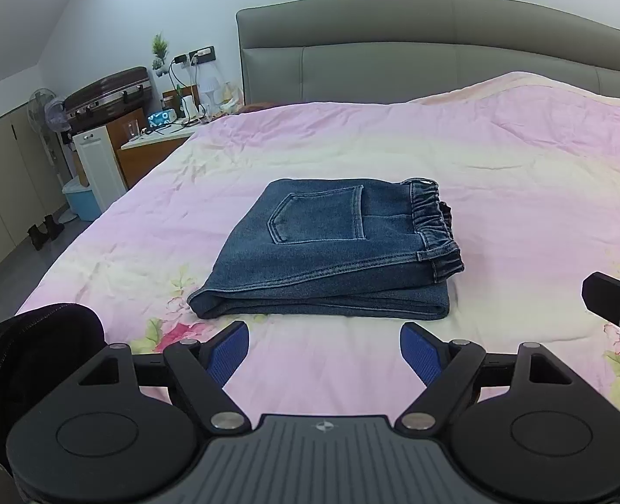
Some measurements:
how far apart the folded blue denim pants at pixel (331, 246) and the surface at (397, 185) I'd say 149 millimeters.
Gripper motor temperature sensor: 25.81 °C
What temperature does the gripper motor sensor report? The gripper motor temperature sensor reports 25.81 °C.
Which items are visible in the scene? Folded denim garment, bed, headboard, dark case, fan, small plant, and dark footwear.
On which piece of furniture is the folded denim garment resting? On the bed.
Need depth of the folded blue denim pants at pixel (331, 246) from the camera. Somewhere near 362 millimeters.
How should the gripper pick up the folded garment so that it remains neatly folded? Grip all of the stacked layers together and lift slowly while keeping the garment level.
